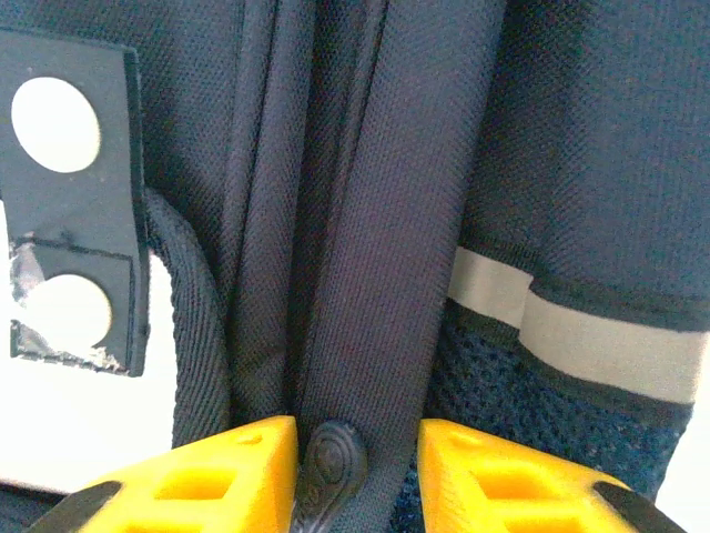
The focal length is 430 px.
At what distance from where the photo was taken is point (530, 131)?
7.7 cm

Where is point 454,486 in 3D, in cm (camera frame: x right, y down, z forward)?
(1.4, 3.3, 6.4)

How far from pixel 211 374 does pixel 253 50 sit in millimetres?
60

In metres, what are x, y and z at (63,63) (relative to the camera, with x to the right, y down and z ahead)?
(-0.050, -0.035, 0.074)

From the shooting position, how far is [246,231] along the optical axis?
8.2 centimetres

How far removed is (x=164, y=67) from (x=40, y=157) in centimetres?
2.9

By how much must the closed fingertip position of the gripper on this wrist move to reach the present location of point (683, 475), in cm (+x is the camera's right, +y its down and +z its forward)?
(7.4, 1.3, 0.5)

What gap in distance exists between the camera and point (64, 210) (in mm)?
84

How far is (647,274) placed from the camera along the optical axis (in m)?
0.07

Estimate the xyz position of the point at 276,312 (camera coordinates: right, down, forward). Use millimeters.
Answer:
(-16, 9, 85)

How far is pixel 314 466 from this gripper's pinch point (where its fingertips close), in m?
0.01

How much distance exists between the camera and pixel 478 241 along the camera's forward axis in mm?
83

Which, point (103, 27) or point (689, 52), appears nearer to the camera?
point (689, 52)

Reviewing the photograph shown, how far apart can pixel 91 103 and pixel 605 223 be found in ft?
0.29

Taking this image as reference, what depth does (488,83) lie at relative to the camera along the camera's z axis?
71 mm

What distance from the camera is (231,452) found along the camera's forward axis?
0.238 ft

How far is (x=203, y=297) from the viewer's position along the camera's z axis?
8.2cm

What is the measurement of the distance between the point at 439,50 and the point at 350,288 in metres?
0.04

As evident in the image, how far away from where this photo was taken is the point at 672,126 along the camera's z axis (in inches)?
2.47

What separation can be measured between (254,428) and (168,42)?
76mm

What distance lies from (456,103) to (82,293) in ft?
0.27

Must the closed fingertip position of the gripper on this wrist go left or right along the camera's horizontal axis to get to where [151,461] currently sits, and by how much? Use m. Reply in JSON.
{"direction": "left", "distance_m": 0.034}
